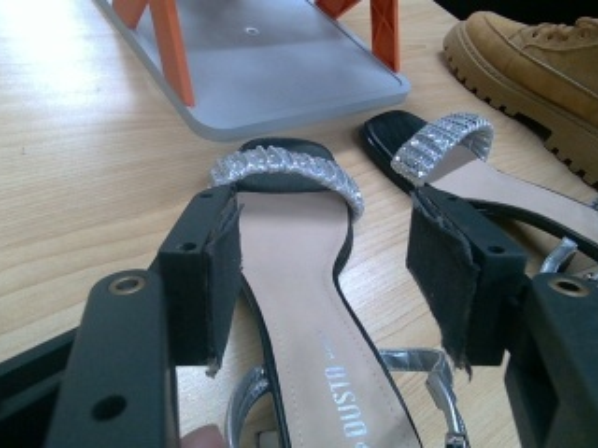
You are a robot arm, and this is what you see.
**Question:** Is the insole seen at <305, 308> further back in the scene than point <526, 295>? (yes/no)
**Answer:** yes

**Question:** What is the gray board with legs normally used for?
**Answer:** It looks like a small rack or stand, normally used for holding things such as shoes.

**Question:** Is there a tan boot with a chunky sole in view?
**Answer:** Yes, at the upper right.

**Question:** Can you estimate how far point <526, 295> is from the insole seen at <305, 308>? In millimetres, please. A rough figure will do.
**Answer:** 121 millimeters

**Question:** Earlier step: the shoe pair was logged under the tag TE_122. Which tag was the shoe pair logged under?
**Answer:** The shoe pair was logged under the tag TE_122.

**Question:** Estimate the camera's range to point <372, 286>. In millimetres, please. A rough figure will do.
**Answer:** 252 millimeters

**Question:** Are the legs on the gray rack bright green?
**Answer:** No, they're orange.

